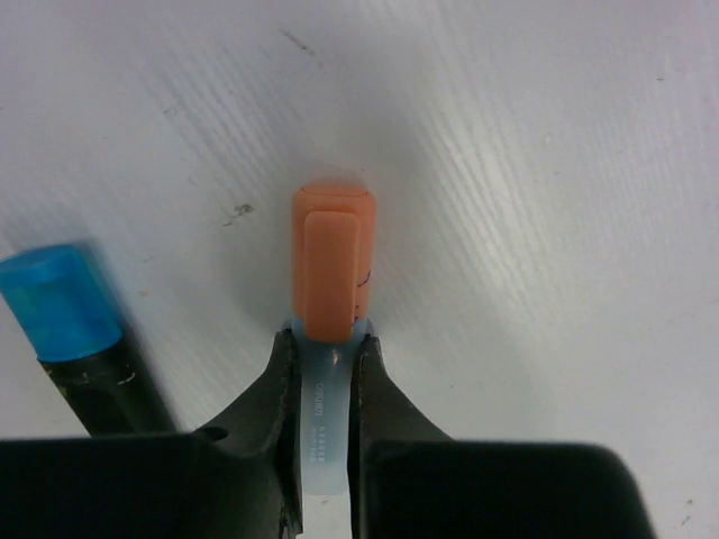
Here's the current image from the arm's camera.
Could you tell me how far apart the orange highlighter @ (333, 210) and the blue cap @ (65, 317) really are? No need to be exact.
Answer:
roughly 87 mm
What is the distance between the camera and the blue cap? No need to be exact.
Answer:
roughly 129 mm
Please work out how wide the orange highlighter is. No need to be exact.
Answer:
roughly 21 mm
